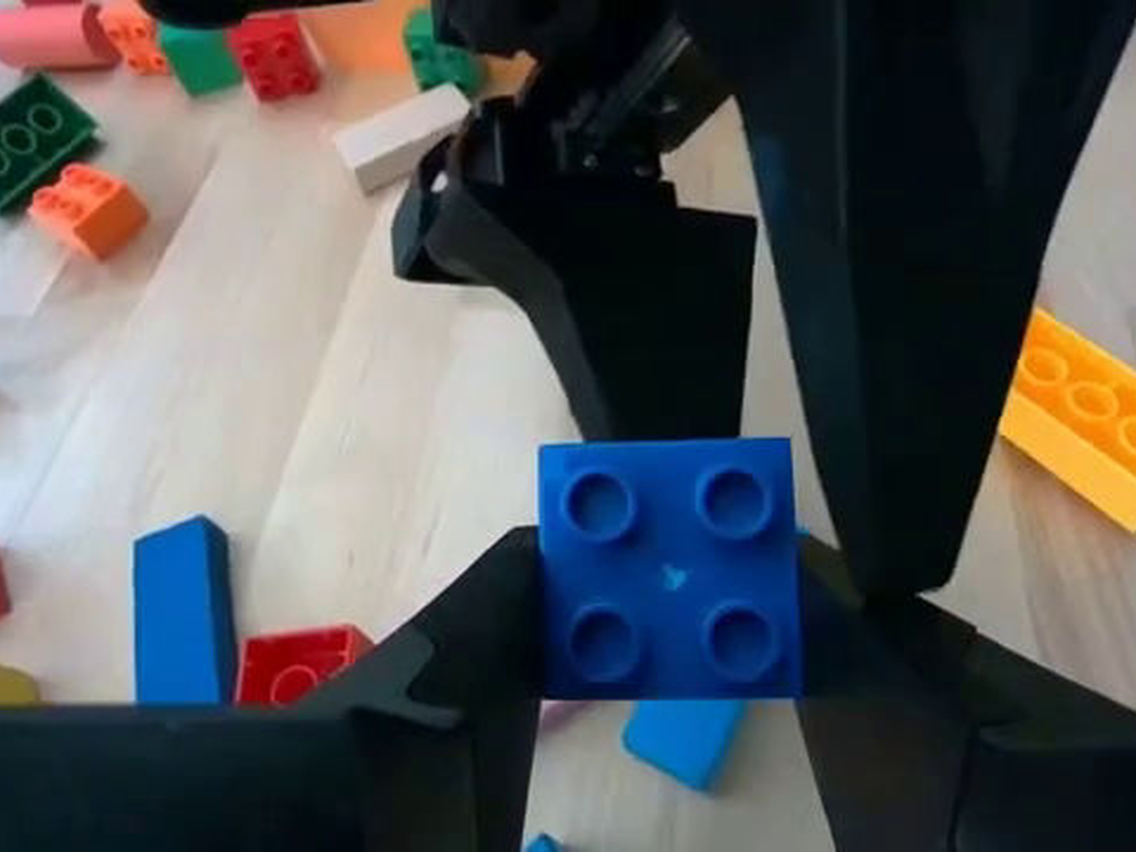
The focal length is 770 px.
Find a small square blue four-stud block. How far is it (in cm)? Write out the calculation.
Position in the image: (666, 517)
Opposite edges: (666, 443), (673, 696)
Apparent size = sqrt((673 - 666)^2 + (696 - 443)^2) = 253 px
Physical size: about 3.1 cm
Depth = focal length * physical size / apparent size = 770 * 3.1 / 253 = 9.4 cm
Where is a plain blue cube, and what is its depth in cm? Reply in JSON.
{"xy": [682, 732], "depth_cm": 19.1}
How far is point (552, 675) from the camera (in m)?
0.09
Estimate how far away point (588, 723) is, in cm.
20.9
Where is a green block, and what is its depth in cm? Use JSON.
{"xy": [29, 133], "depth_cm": 35.8}
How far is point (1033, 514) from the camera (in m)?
0.22
